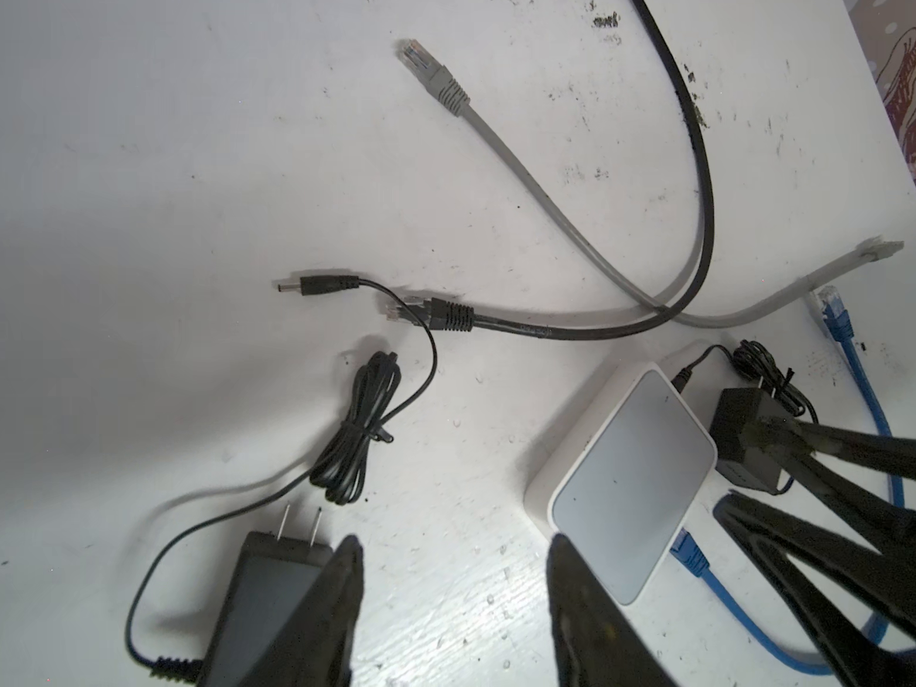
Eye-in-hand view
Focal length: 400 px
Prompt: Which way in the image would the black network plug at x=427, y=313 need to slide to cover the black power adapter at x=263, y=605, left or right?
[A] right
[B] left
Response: [B] left

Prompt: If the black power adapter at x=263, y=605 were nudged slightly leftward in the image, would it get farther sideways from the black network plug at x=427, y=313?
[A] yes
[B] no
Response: [A] yes

